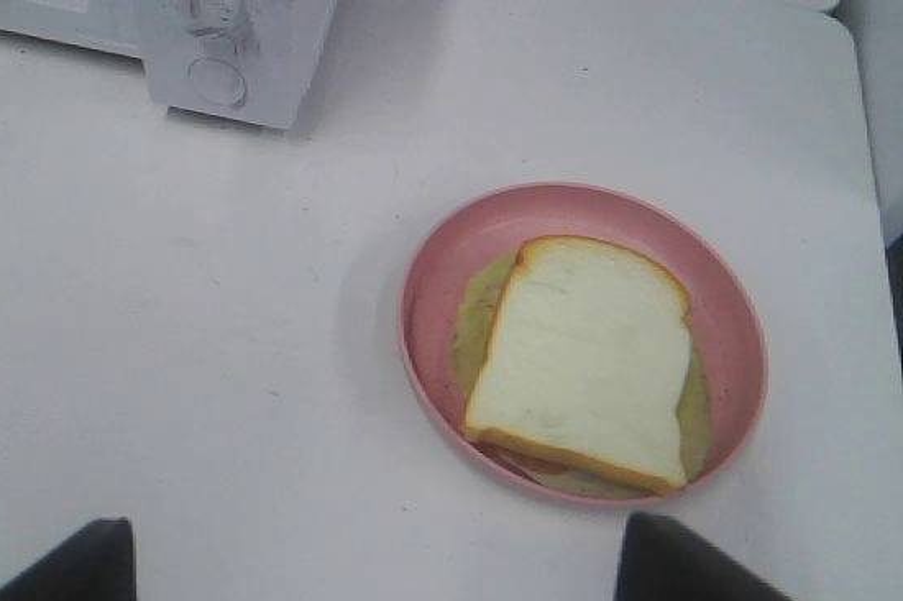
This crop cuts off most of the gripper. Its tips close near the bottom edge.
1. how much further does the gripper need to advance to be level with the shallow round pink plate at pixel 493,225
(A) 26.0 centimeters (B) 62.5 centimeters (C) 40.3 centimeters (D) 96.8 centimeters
C
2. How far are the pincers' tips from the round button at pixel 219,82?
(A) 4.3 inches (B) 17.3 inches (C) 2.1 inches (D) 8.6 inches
B
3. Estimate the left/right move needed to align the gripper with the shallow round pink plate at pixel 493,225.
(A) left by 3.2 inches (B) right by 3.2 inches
B
